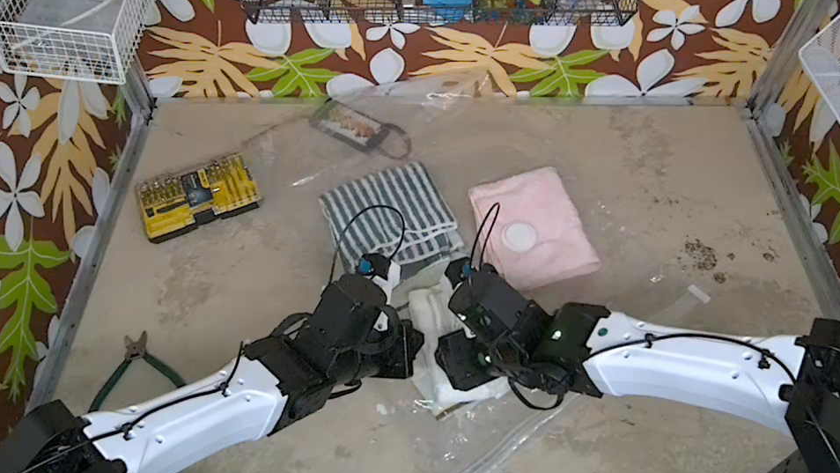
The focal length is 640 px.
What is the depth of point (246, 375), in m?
0.590
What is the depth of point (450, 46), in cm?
117.0
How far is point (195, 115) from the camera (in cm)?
123.4
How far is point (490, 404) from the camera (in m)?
0.876
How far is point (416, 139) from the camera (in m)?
1.173
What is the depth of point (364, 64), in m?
1.203
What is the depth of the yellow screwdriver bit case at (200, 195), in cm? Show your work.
Real size ≈ 18.8 cm
Edge pixels: (143, 214), (256, 176)
Size in pixels = √((256 - 143)² + (214 - 176)²) = 119 px
Depth = focal length · real size / size in pixels = 640 · 18.8 / 119 = 101.1 cm
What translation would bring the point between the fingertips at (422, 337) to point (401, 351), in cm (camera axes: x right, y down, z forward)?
-2.4, -1.2, -10.5
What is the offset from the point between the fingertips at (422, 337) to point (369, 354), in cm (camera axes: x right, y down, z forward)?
-6.0, -1.7, -13.4
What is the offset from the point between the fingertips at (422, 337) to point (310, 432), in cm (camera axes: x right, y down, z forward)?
-14.7, 12.3, -0.7
